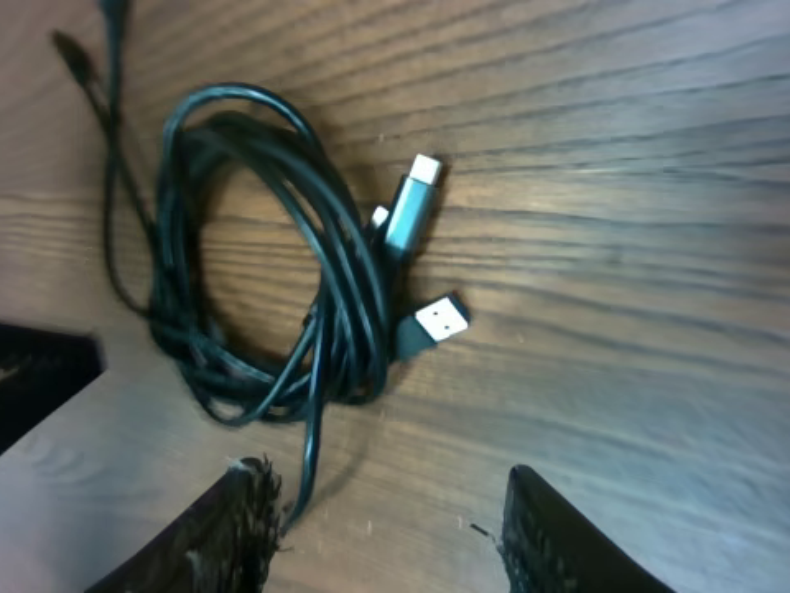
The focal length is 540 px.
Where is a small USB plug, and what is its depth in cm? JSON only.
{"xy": [438, 320], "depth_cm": 16.5}
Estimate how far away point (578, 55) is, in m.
0.134
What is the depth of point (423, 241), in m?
0.170
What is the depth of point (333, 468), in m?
0.213
